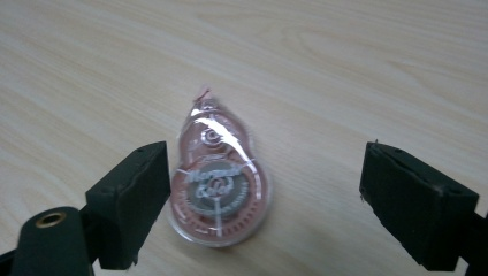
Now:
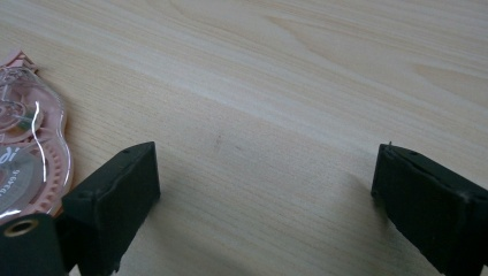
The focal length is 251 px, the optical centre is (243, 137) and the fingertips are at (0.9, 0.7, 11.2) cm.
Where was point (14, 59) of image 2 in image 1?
[205, 92]
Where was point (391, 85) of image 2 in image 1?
out of view
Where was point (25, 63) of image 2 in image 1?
[210, 95]
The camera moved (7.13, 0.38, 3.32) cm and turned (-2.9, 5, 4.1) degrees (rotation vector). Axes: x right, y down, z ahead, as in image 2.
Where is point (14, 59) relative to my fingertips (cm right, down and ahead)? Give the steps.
In image 1: (205, 92)
Lens distortion: small
Corrected for the turn = (205, 92) rotated by (2.9, -5, -4.1) degrees = (178, 82)
Shift in x = 178 - 14 = 164 px
Pixels from centre = 178 - 243 = -65 px
Depth = (focal length * move right - pixels from centre * move ahead) / shift = (251 * 7.13 - (-65) * 3.32) / 164 = (1789.63 - (-215.8)) / 164 = 2005.43 / 164 = 12.2 cm
Right of the camera = (x - centre x) * depth / focal length = (14 - 243) * 12.2 / 251 = -11.1 cm
Down from the camera = (y - centre y) * depth / focal length = (59 - 137) * 12.2 / 251 = -3.8 cm
From the fingertips = (right, down, depth) - fingertips = (-11.1, -3.8, 12.2) - (0.9, 0.7, 11.2) = (-12.0, -4.5, 1.0) cm
Between the fingers? no
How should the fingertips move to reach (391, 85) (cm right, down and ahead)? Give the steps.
In image 1: out of view, so can't triangulate
Estimated depth: about 12.6 cm
Right of the camera = (x - centre x) * depth / focal length = (391 - 243) * 12.6 / 251 = 7.4 cm
Down from the camera = (y - centre y) * depth / focal length = (85 - 137) * 12.6 / 251 = -2.6 cm
From the fingertips = (right, down, depth) - fingertips = (7.4, -2.6, 12.6) - (0.9, 0.7, 11.2) = (6.5, -3.3, 1.4) cm
Between the fingers? no
